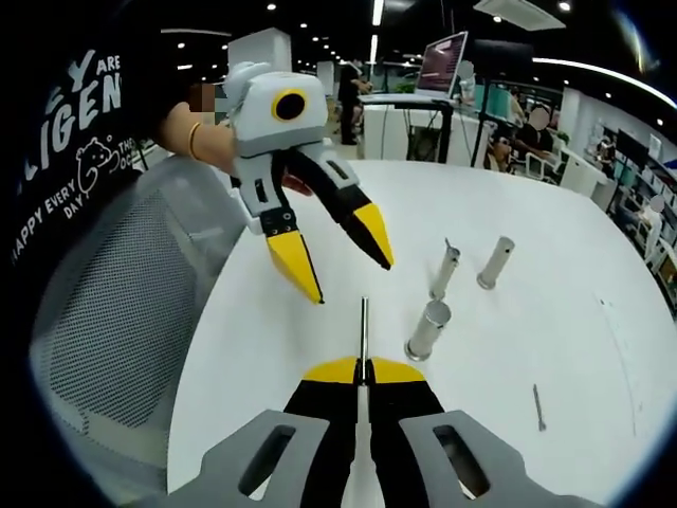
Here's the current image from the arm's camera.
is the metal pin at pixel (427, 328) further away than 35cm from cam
Nope
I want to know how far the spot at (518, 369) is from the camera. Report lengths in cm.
15.4cm
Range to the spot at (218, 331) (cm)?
19.4cm
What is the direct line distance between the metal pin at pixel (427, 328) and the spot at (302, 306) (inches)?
5.1in
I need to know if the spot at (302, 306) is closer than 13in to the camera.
Yep
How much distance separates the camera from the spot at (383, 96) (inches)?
19.2in
